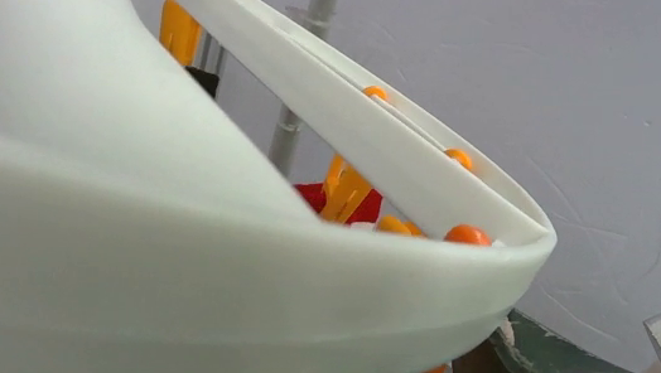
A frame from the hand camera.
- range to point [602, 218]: 56.7 centimetres
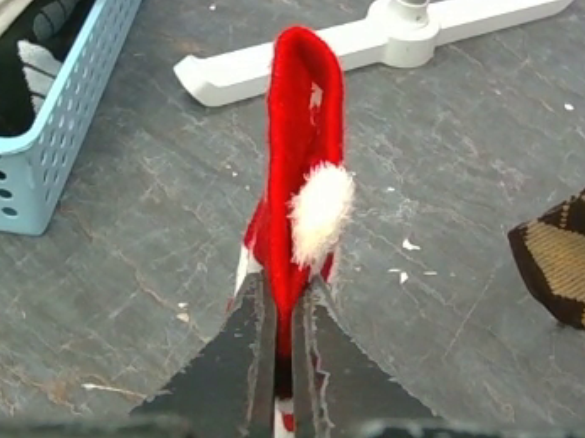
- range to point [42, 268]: 40.2 centimetres
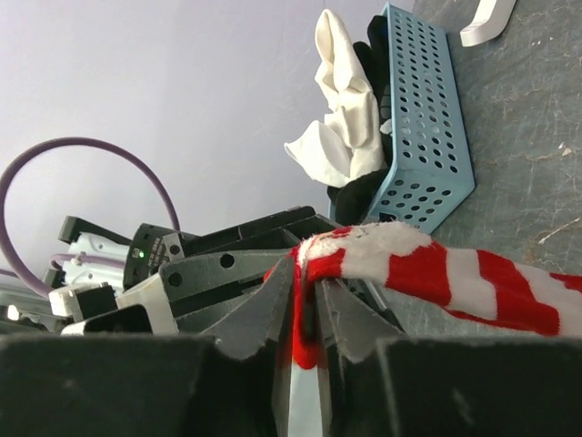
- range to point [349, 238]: 12.9 centimetres
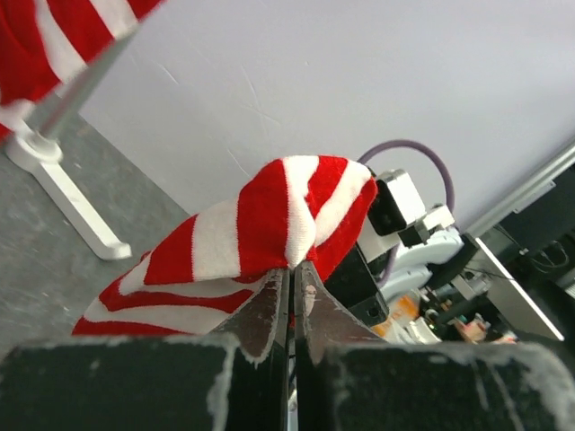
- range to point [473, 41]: 72.3 centimetres
